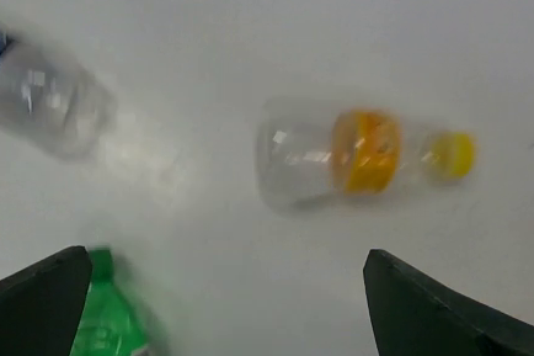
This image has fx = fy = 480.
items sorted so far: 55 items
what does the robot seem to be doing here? probably picking up plastic bottles
Estimate the left/right move needed to align the gripper with the orange label at (356, 158). Around 77 mm to the right.
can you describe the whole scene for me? three plastic bottles are lying on a plain pale surface, and the picture is a bit blurry. one is clear with an orange label and yellow cap, another clear one is cut off at the top left, and a green one is partly in view at the bottom left. two dark gripper fingers stick in from the lower edges.
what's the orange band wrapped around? a clear plastic bottle
What distance is the orange label at (356, 158) from the camera at? 309 mm.
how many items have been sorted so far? 55 items have been sorted so far.
